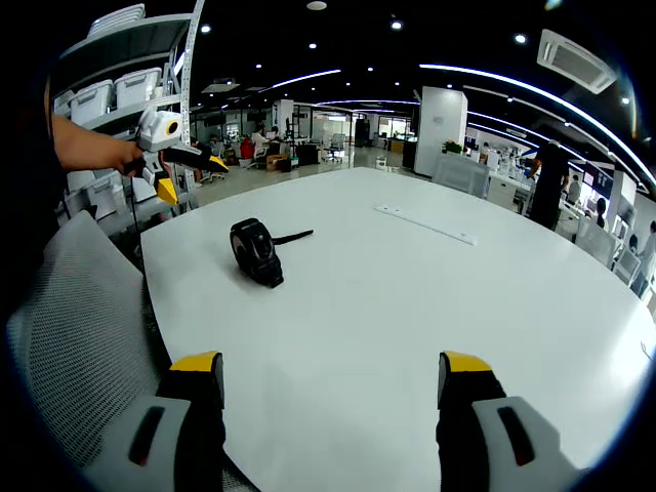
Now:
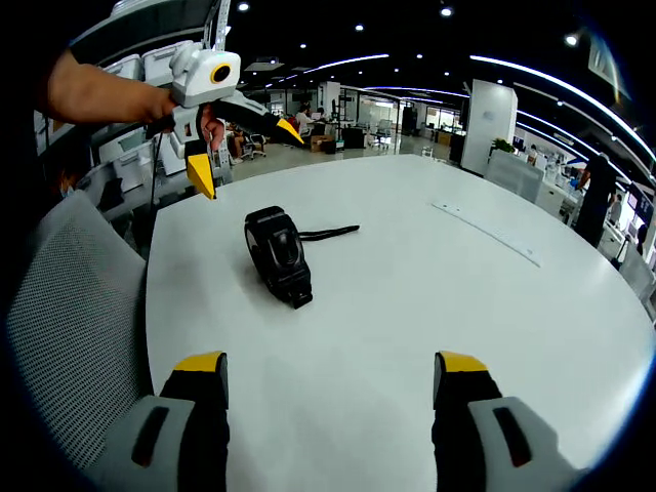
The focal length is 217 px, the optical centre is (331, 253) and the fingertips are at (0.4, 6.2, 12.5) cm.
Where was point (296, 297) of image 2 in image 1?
[272, 280]
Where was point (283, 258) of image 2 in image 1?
[261, 251]
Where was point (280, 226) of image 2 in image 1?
[257, 230]
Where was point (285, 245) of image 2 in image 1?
[262, 241]
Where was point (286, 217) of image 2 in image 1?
[260, 224]
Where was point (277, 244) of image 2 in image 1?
[257, 241]
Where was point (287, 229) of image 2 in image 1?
[263, 231]
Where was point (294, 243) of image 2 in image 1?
[268, 241]
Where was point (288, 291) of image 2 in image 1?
[266, 275]
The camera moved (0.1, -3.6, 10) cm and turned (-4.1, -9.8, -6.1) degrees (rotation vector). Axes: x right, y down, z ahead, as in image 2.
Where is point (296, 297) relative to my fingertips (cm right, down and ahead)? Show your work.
Match in image 1: (272, 280)
Lens distortion: small
With the camera's turn undone = (272, 280) rotated by (4.1, 9.8, 6.1) degrees = (309, 259)
Shift in y = 259 - 297 = -38 px
Pixels from centre = 259 - 253 = 6 px
Depth = (focal length * move down - pixels from centre * move ahead) / shift = (217 * (-3.6) - 6 * 10) / (-38) = (-781.2 - 60) / (-38) = -841.2 / (-38) = 22.1 cm
Right of the camera = (x - centre x) * depth / focal length = (296 - 331) * 22.1 / 217 = -3.6 cm
Down from the camera = (y - centre y) * depth / focal length = (297 - 253) * 22.1 / 217 = 4.5 cm
From the fingertips = (right, down, depth) - fingertips = (-3.6, 4.5, 22.1) - (0.4, 6.2, 12.5) = (-4.0, -1.7, 9.6) cm
Is that point where the fingertips would close? no
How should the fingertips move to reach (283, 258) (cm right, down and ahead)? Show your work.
Match in image 1: (261, 251)
Lens distortion: too large to triangulate
Depth ≈ 20.0 cm
Right of the camera = (x - centre x) * depth / focal length = (283 - 331) * 20.0 / 217 = -4.4 cm
Down from the camera = (y - centre y) * depth / focal length = (258 - 253) * 20.0 / 217 = 0.5 cm
From the fingertips = (right, down, depth) - fingertips = (-4.4, 0.5, 20.0) - (0.4, 6.2, 12.5) = (-4.8, -5.7, 7.5) cm
Is that point where the fingertips would close? no
